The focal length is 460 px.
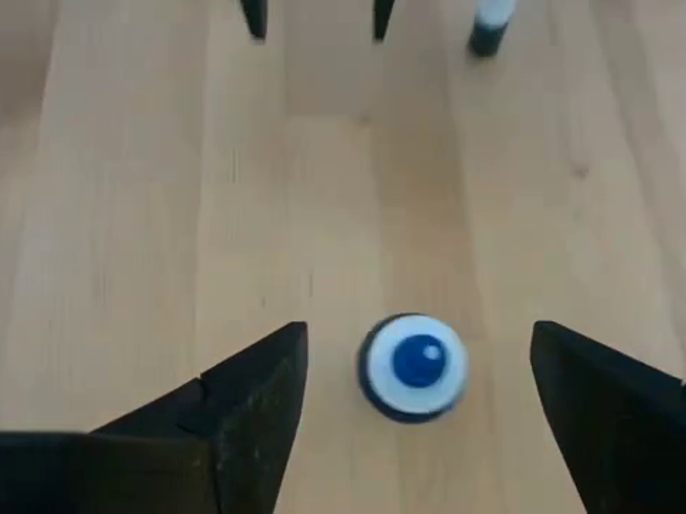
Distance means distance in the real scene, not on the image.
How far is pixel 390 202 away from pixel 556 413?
0.171 m

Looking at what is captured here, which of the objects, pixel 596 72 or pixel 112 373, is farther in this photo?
pixel 596 72

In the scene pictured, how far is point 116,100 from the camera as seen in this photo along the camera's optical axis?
0.903 ft

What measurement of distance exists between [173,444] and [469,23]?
0.300m

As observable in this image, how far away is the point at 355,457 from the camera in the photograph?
0.690 ft

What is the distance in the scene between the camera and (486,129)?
0.854 feet

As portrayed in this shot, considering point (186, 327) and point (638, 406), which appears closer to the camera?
point (638, 406)

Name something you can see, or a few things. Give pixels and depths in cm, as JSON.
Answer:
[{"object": "cap", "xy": [413, 367], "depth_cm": 12.2}]

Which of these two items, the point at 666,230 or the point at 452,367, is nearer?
the point at 452,367

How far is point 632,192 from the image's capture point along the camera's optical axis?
0.246 m

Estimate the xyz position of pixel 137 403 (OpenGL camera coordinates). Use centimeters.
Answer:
(-9.7, -6.9, -22.1)

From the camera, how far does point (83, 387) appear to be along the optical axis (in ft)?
0.736

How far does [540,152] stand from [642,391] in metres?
0.215

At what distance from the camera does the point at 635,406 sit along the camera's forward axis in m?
0.066

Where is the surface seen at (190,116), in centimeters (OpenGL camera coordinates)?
(-8.7, 8.1, -27.0)

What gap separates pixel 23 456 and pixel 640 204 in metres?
0.282

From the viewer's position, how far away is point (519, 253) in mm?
238

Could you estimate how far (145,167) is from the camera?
0.261 m
